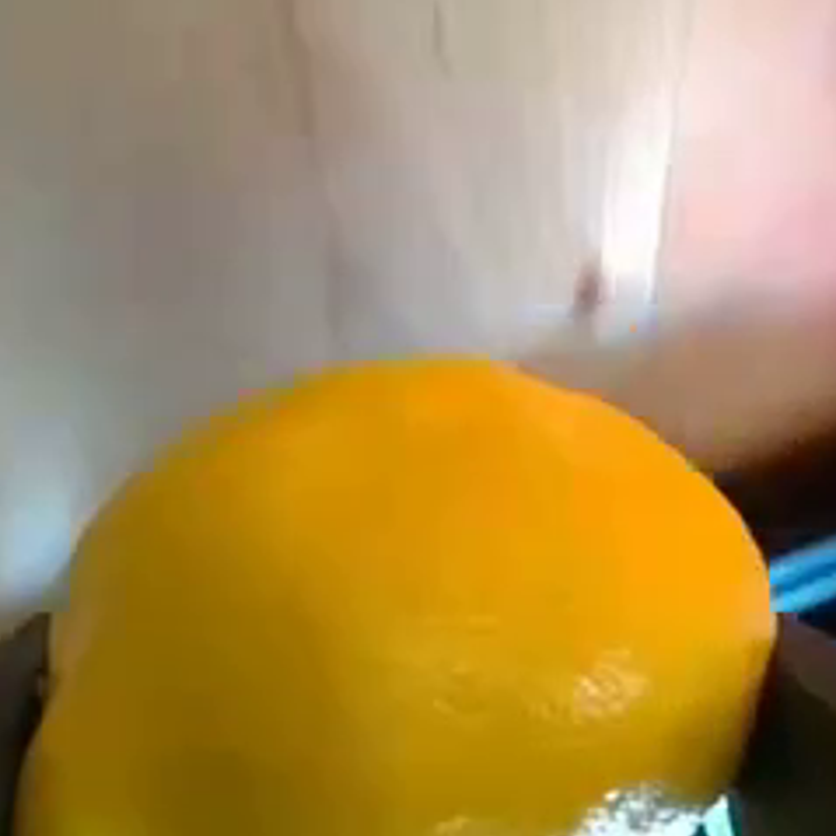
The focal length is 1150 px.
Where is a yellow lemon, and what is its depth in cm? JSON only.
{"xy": [414, 627], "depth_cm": 7.4}
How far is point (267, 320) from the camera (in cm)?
13.7
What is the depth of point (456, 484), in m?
0.079
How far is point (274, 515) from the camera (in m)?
0.078
